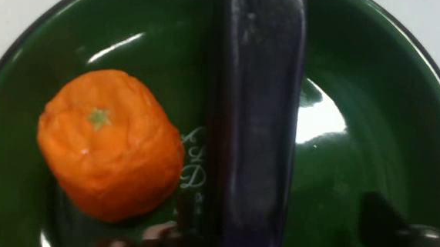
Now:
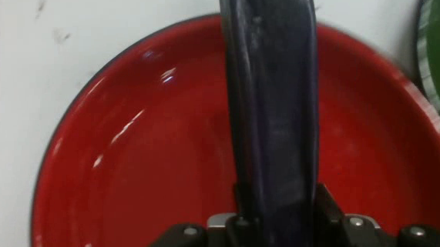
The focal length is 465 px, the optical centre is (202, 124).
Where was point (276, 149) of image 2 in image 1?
moved
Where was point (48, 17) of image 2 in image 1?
out of view
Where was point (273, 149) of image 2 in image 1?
moved
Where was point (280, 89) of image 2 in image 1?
moved
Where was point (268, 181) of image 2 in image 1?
moved
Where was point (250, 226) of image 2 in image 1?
on the gripper
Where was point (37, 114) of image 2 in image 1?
out of view
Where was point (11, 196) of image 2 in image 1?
out of view
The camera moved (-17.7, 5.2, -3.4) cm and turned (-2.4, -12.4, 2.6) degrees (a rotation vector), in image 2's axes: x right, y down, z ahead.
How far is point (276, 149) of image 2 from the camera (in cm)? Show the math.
Same point in image 1: it moved, so can't triangulate
Estimated depth ≈ 16.2 cm
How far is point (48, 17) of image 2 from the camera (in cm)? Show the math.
Same point in image 1: out of view, so can't triangulate
Estimated depth ≈ 35.1 cm
